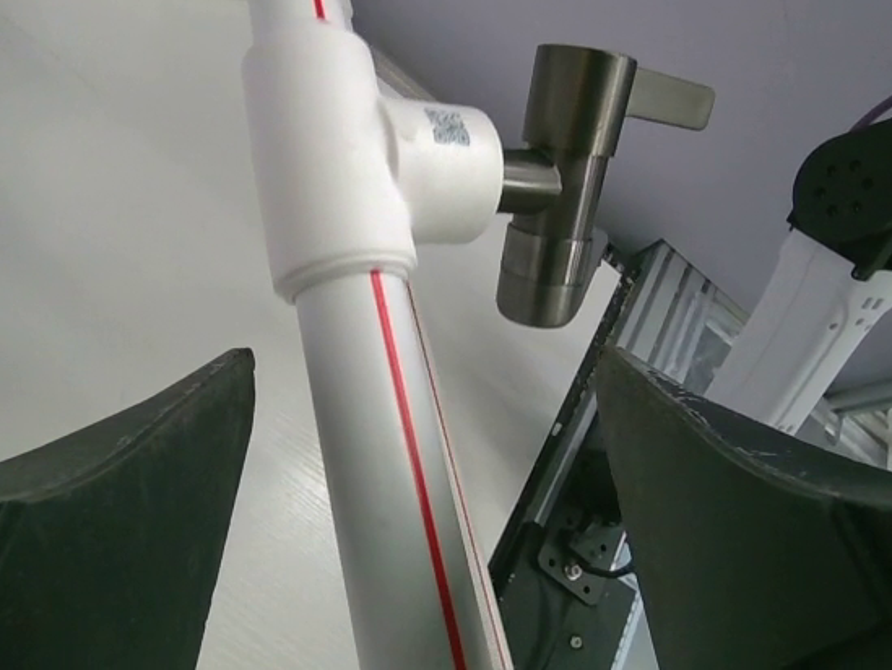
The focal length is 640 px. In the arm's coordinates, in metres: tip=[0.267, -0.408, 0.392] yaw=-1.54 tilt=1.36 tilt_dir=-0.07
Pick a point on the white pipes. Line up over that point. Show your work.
White pipes: at (381, 443)
Going straight down, the gripper lands at: (234, 516)
Error right in the image ~ -0.014 m, ignoring height (the point only appears right of the landing spot because of the viewpoint)
Error up in the image ~ -0.024 m, ignoring height (the point only appears above the landing spot because of the viewpoint)
Image right, in the arm's axes = (cos(yaw), sin(yaw)) = (cos(-1.54), sin(-1.54)) = (0.031, -1.000)
Image up, in the arm's axes = (-sin(yaw), cos(yaw)) = (1.000, 0.031)
Move = error right * image right + error up * image up = -0.014 * (0.031, -1.000) + (-0.024) * (1.000, 0.031) = (-0.024, 0.013) m
Goal = tip + move = (0.267, -0.408) + (-0.024, 0.013) = (0.243, -0.395) m
Distance to move = sqrt((-0.024)**2 + 0.013**2) = 0.027 m
Lined up already (within 0.02 m)? 0.027 >= 0.02, so no
